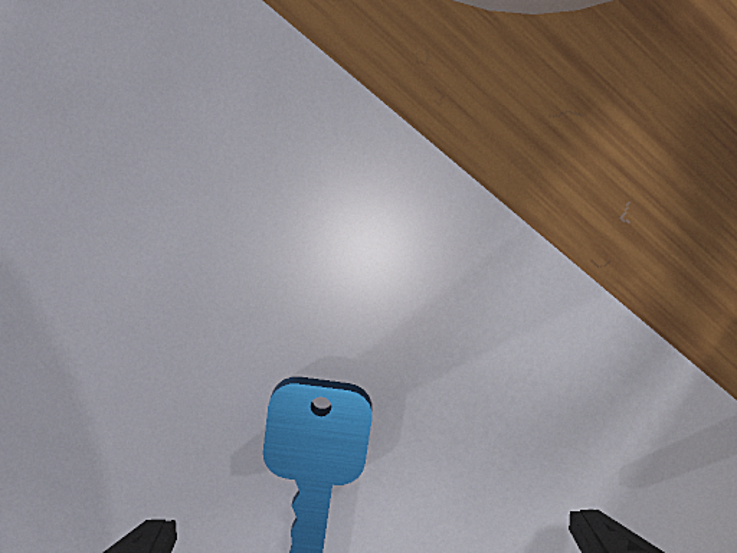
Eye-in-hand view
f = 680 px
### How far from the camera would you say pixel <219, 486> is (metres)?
0.137

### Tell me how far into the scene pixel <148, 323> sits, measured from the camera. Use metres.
0.129

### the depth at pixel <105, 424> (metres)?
0.134

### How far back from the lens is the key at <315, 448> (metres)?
0.131

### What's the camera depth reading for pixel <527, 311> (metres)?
0.129

